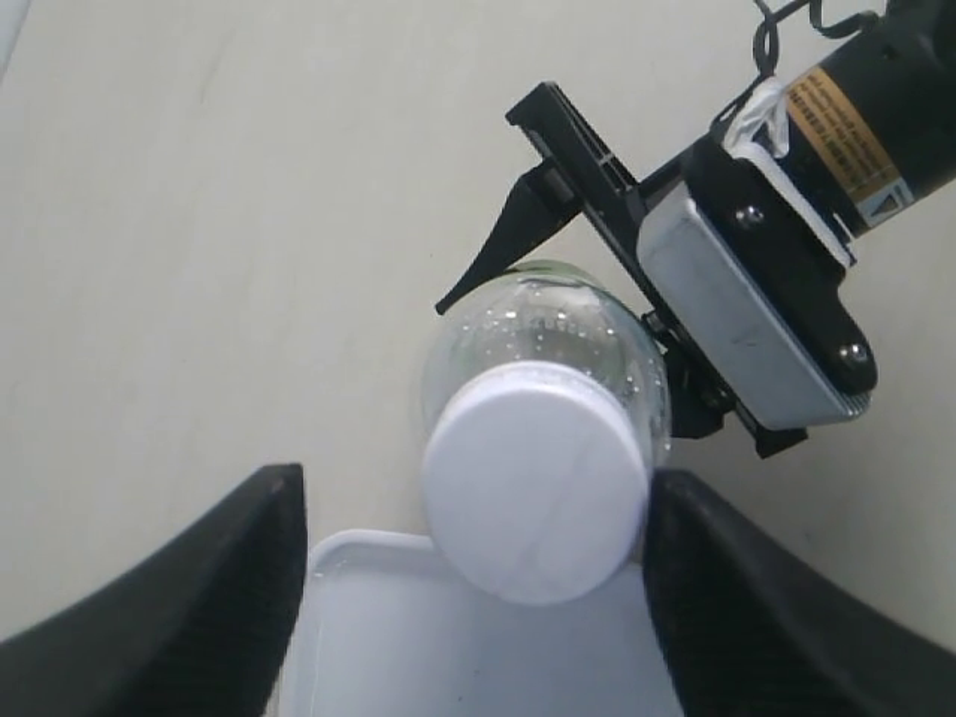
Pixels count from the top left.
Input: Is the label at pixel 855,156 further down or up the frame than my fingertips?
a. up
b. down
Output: a.
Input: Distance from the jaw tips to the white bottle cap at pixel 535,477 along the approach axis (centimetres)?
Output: 1.2 centimetres
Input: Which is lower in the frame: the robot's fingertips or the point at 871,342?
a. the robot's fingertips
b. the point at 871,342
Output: a.
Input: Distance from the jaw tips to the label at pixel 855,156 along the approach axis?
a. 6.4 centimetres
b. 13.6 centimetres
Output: b.
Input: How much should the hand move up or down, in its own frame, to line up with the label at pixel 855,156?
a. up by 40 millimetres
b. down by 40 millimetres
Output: a.
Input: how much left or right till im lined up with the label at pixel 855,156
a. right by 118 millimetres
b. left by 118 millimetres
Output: a.
